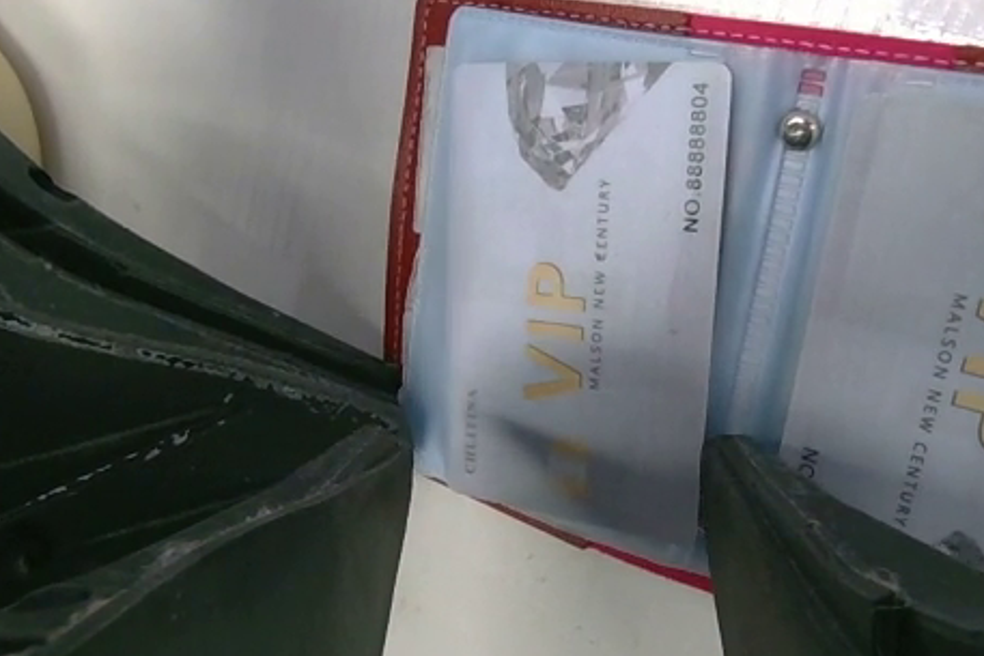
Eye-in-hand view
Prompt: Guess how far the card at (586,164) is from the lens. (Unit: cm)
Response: 15.2 cm

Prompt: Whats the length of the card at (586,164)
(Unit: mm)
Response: 88 mm

